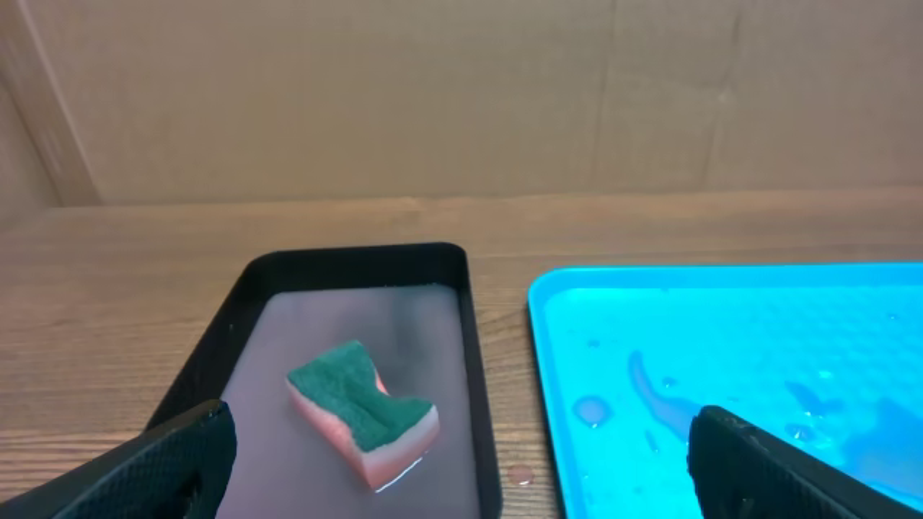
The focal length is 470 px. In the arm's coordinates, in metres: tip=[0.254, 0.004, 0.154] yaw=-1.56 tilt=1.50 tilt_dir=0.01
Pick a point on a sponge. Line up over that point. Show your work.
Sponge: at (380, 427)
Spot straight below the gripper: below the picture
Gap right in the picture ≈ -0.048 m
Gap up in the picture ≈ 0.114 m
Picture right, in the arm's axes = (cos(yaw), sin(yaw)) = (cos(-1.56), sin(-1.56)) = (0.011, -1.000)
Picture up, in the arm's axes = (-sin(yaw), cos(yaw)) = (1.000, 0.011)
Move = gap right * picture right + gap up * picture up = -0.048 * (0.011, -1.000) + 0.114 * (1.000, 0.011) = (0.113, 0.049) m
Target = tip + move = (0.254, 0.004) + (0.113, 0.049) = (0.367, 0.053) m
Distance to move = sqrt(0.113^2 + 0.049^2) = 0.123 m
Lined up before moving (within 0.02 m)? 0.123 >= 0.02, so no
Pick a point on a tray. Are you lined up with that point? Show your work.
Tray: at (780, 343)
Spot straight below the gripper: below the picture
Gap right in the picture ≈ 0.235 m
Gap up in the picture ≈ 0.202 m
Picture right, in the arm's axes = (cos(yaw), sin(yaw)) = (cos(-1.56), sin(-1.56)) = (0.011, -1.000)
Picture up, in the arm's axes = (-sin(yaw), cos(yaw)) = (1.000, 0.011)
Move = gap right * picture right + gap up * picture up = 0.235 * (0.011, -1.000) + 0.202 * (1.000, 0.011) = (0.205, -0.233) m
Target = tip + move = (0.254, 0.004) + (0.205, -0.233) = (0.459, -0.229) m
Distance to move = sqrt(0.205^2 + (-0.233)^2) = 0.310 m
Lined up (within 0.02 m)? 0.310 >= 0.02, so no
